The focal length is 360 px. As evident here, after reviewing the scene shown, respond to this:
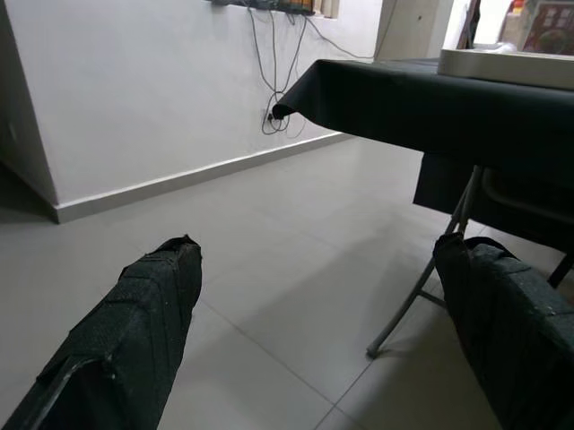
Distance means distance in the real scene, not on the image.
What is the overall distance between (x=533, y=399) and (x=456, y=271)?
1.24 inches

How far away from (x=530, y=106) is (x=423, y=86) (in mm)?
132

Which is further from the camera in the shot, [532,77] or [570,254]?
[570,254]

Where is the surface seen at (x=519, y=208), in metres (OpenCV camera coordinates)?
(0.525, -0.011, 0.814)

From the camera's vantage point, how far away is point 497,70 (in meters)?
0.506

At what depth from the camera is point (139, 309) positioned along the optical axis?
0.069 metres

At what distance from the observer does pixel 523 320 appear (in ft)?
0.220

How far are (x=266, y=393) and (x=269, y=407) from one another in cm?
3.3

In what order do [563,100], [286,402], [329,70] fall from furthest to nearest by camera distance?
[286,402], [329,70], [563,100]

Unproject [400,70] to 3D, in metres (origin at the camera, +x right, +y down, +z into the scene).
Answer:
(0.167, -0.210, 0.532)

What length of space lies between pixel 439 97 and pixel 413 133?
0.188 ft

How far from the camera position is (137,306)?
0.069 metres

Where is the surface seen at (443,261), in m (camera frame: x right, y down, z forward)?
(0.043, 0.013, 0.100)

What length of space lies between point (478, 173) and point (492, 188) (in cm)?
4.9

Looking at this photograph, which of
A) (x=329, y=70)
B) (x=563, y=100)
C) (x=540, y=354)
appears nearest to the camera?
(x=540, y=354)

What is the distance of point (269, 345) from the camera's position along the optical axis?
0.983 meters

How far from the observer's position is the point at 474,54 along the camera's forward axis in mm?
502

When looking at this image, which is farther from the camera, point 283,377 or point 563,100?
point 283,377

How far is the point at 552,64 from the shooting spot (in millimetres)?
477

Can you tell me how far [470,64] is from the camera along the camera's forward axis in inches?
20.08

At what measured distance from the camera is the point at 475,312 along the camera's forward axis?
8.3 cm

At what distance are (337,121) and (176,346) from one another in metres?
0.543

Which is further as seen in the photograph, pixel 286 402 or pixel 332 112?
pixel 286 402
